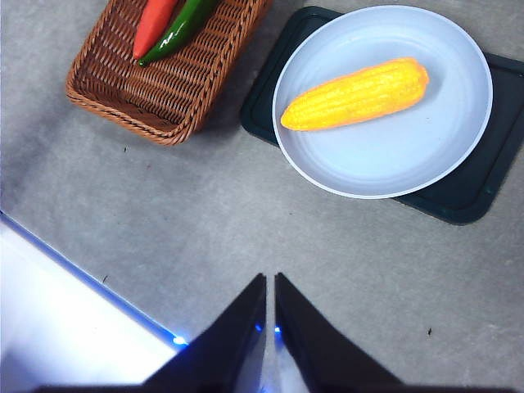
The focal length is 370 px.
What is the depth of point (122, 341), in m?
0.41
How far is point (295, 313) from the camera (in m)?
0.09
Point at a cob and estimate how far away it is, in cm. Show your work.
Pixel: (356, 93)
Edge pixels: (281, 121), (427, 75)
Apparent size = √((427 − 281)² + (121 − 75)²) = 153 px
Actual size ≈ 13.7 cm
Depth = focal length × actual size ÷ apparent size = 370 × 13.7 ÷ 153 = 33.1 cm
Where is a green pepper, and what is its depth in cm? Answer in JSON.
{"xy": [182, 29], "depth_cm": 43.2}
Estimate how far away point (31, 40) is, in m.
0.57
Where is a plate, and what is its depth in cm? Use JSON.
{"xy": [385, 156], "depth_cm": 35.6}
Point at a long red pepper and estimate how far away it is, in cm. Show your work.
Pixel: (153, 24)
Edge pixels: (139, 22), (163, 32)
Apparent size = √((163 − 139)² + (32 − 22)²) = 26 px
Actual size ≈ 3.0 cm
Depth = focal length × actual size ÷ apparent size = 370 × 3.0 ÷ 26 = 42.7 cm
